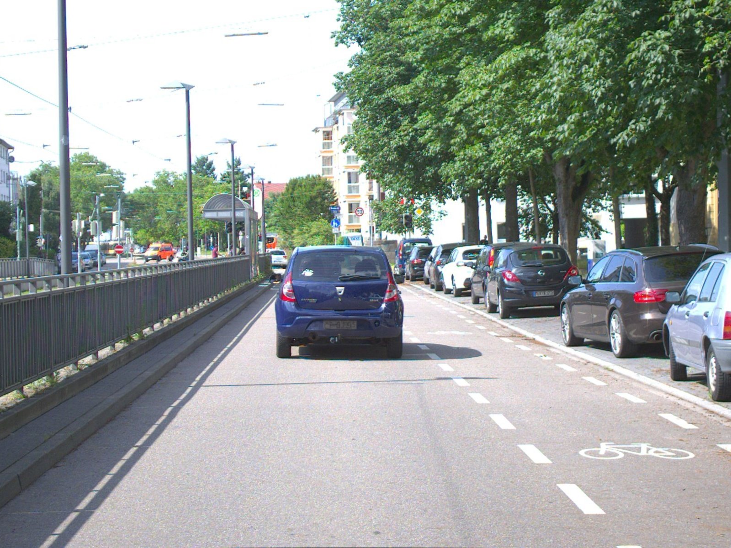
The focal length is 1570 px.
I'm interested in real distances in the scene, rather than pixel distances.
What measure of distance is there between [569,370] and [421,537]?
11096 millimetres

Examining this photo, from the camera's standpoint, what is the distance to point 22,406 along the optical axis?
1217cm

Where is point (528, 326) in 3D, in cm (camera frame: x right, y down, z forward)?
(305, 97, 2939)

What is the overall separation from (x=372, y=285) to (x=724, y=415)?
681cm

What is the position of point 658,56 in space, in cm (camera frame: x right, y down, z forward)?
(454, -335, 2435)

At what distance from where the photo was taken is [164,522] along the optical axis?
862cm

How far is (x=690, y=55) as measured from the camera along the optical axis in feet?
79.1

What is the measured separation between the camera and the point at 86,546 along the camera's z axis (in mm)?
7933

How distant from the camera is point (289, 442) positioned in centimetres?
1211

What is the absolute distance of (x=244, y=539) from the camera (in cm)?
806

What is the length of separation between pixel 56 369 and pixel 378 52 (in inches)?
1956

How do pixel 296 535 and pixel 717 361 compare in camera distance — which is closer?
pixel 296 535

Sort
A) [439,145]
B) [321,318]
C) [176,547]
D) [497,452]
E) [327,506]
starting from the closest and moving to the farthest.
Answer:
[176,547], [327,506], [497,452], [321,318], [439,145]

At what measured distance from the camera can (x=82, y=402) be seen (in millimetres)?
13836

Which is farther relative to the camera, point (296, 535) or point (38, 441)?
point (38, 441)

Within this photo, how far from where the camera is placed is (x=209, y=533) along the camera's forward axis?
323 inches

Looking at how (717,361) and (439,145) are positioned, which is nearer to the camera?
(717,361)

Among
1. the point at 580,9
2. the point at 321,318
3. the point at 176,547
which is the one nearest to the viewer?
the point at 176,547

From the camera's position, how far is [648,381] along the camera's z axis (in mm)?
17570

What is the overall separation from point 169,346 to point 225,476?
1146cm

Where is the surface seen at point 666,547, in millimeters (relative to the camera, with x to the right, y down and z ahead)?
(1541, 1388, 8034)

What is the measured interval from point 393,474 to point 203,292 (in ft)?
62.7

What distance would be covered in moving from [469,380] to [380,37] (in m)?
46.9
